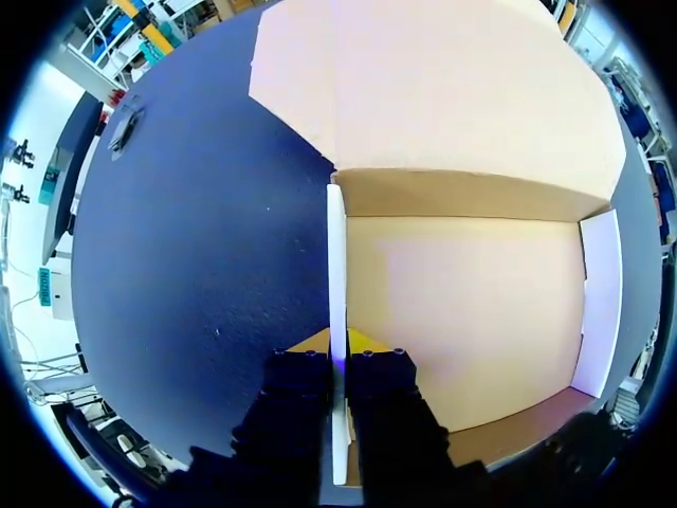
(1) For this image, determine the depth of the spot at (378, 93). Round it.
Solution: Approx. 7 centimeters
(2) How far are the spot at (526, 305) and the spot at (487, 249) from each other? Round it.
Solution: Approx. 5 centimeters
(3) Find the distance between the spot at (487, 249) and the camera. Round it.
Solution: Approx. 10 centimeters
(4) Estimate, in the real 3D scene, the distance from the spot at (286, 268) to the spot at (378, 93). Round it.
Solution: Approx. 10 centimeters
